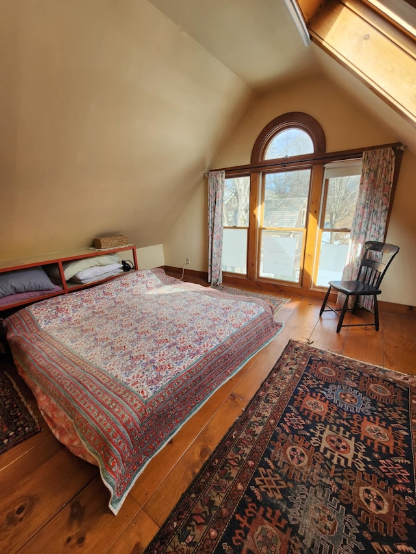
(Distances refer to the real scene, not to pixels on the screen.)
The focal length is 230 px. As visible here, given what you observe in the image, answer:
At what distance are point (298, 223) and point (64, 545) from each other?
3510 millimetres

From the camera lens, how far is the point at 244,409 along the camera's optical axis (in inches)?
59.2

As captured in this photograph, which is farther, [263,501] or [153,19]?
[153,19]

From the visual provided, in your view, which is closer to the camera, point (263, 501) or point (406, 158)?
point (263, 501)

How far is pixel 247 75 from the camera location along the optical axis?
261cm

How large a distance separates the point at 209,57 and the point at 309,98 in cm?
140

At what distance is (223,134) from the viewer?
330 centimetres

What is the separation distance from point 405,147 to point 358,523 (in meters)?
3.10

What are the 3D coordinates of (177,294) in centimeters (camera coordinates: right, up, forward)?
(-34, -19, 256)

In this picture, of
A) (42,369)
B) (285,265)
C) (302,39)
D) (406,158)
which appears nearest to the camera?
(42,369)

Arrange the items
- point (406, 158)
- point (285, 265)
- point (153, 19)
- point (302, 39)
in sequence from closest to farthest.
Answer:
point (153, 19) → point (302, 39) → point (406, 158) → point (285, 265)

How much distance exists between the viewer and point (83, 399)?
1.17 metres

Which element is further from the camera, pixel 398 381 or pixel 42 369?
pixel 398 381

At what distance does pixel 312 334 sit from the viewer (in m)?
2.39

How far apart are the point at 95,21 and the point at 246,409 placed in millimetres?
2667

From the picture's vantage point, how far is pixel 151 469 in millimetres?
1167

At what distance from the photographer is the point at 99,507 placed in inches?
39.6

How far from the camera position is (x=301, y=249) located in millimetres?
3322

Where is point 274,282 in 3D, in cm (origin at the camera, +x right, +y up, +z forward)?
(104, -9, 363)

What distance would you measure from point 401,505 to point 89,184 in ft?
10.6

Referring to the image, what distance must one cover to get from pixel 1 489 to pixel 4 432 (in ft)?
1.22

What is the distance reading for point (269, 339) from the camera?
226cm

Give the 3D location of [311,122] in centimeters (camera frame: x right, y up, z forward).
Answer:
(128, 191, 287)
